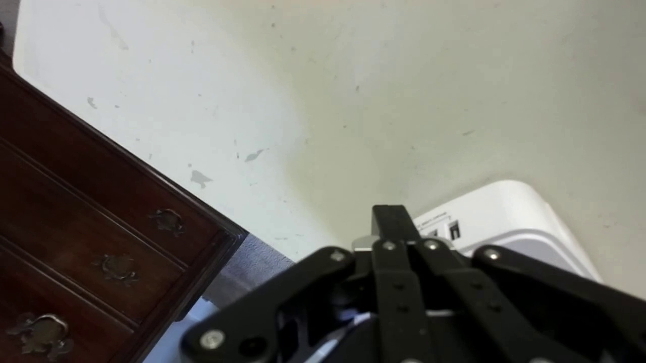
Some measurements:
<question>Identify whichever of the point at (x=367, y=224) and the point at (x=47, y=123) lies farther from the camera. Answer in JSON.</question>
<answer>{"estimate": "point at (x=47, y=123)"}</answer>
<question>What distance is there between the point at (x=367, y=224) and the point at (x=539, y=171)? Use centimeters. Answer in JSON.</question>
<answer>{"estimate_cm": 8.4}</answer>
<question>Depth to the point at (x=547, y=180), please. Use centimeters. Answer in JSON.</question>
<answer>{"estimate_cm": 16.5}</answer>
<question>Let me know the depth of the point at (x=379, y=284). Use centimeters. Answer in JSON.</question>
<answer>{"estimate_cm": 9.8}</answer>
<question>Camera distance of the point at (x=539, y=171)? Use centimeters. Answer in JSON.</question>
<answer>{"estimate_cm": 16.3}</answer>
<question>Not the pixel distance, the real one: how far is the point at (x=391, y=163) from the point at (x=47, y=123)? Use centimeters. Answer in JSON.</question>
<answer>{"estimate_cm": 97.4}</answer>
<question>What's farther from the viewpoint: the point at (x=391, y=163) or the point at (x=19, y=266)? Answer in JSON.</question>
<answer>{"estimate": "point at (x=19, y=266)"}</answer>
